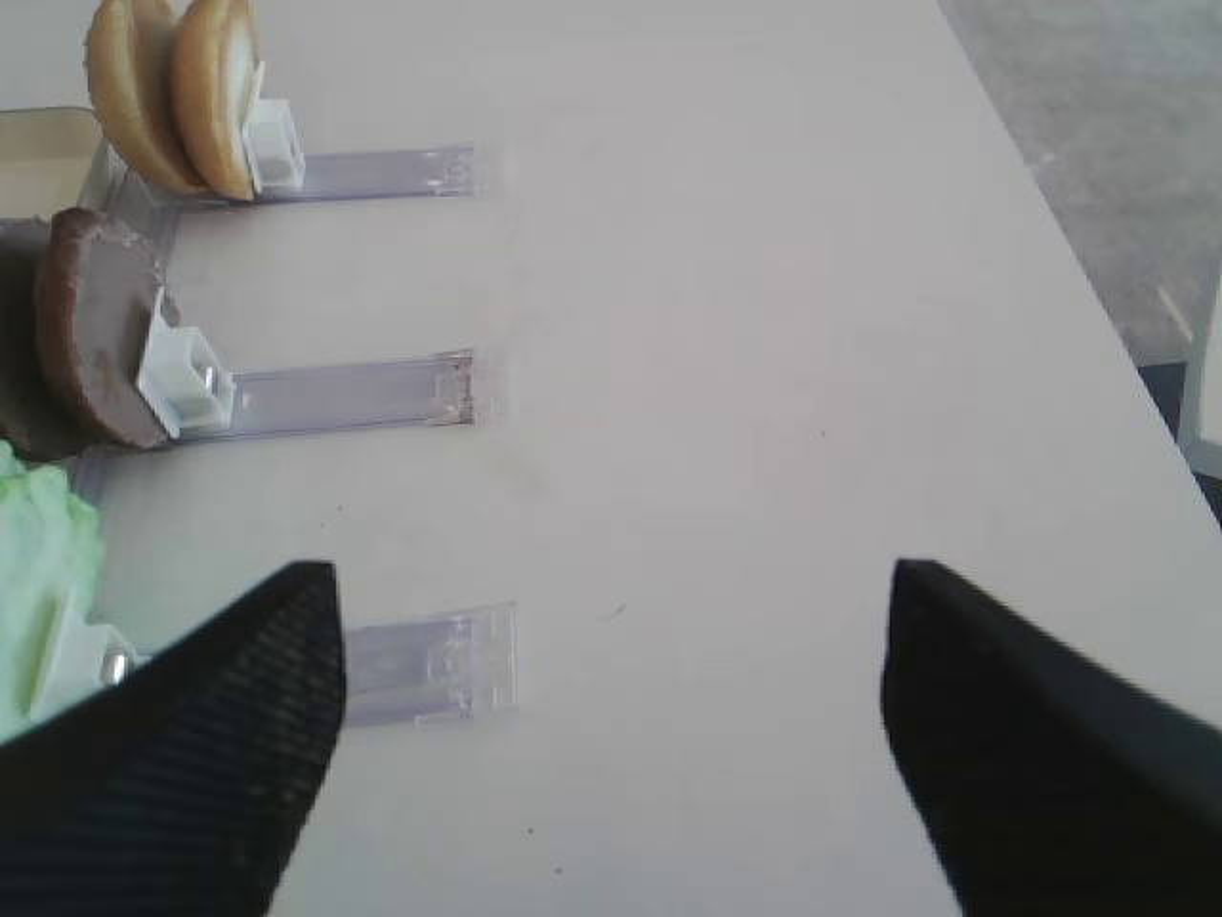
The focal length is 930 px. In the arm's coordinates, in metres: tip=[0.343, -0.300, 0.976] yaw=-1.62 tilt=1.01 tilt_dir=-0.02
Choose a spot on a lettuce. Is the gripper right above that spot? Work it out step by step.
Lettuce: at (42, 572)
Where the gripper would land: (631, 907)
Error right in the picture ~ -0.178 m
Error up in the picture ~ 0.083 m
Picture right, in the arm's axes = (cos(yaw), sin(yaw)) = (cos(-1.62), sin(-1.62)) = (-0.049, -0.999)
Picture up, in the arm's axes = (-sin(yaw), cos(yaw)) = (0.999, -0.049)
Move = error right * picture right + error up * picture up = -0.178 * (-0.049, -0.999) + 0.083 * (0.999, -0.049) = (0.092, 0.174) m
Goal = tip + move = (0.343, -0.300) + (0.092, 0.174) = (0.435, -0.126) m
Length of the move = sqrt(0.092**2 + 0.174**2) = 0.197 m
Lined up (within 0.02 m)? 0.197 >= 0.02, so no
